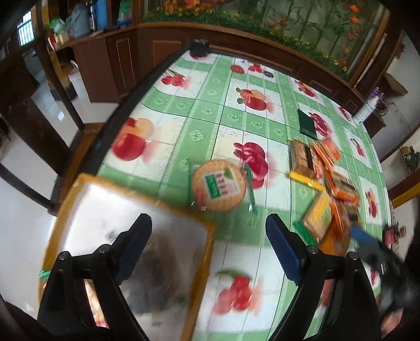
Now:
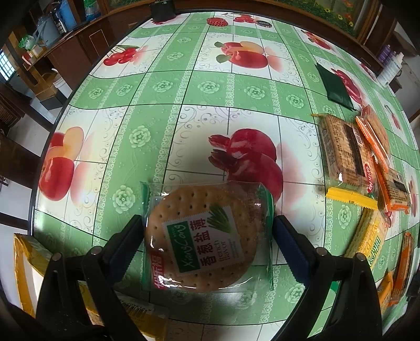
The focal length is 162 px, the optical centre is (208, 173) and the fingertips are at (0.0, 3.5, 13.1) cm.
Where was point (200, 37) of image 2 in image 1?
[226, 81]
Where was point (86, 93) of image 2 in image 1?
[151, 98]
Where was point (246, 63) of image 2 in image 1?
[253, 106]
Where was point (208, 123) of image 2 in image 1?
[233, 136]
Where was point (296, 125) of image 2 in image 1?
[277, 144]
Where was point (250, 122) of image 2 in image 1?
[253, 139]
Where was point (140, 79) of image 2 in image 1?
[191, 102]
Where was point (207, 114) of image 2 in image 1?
[232, 132]
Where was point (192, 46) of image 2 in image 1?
[222, 87]
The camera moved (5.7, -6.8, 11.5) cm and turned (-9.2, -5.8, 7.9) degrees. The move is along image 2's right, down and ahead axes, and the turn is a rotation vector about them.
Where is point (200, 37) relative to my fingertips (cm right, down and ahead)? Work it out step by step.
Match in image 1: (226, 81)
Lens distortion: too large to triangulate
Depth by eye ≈ 19.3 cm
Right of the camera ≈ -1.3 cm
Down from the camera ≈ -21.9 cm
From the fingertips = (right, down, depth) − fingertips = (-1.3, -21.9, 19.3) − (0.0, 3.5, 13.1) = (-1.3, -25.4, 6.2) cm
Between the fingers? no
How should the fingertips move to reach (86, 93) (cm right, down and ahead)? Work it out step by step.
Match in image 1: (151, 98)
Lens distortion: too large to triangulate
Depth by eye ≈ 15.0 cm
Right of the camera ≈ -16.2 cm
Down from the camera ≈ -10.6 cm
From the fingertips = (right, down, depth) − fingertips = (-16.2, -10.6, 15.0) − (0.0, 3.5, 13.1) = (-16.2, -14.1, 1.9) cm
Between the fingers? no
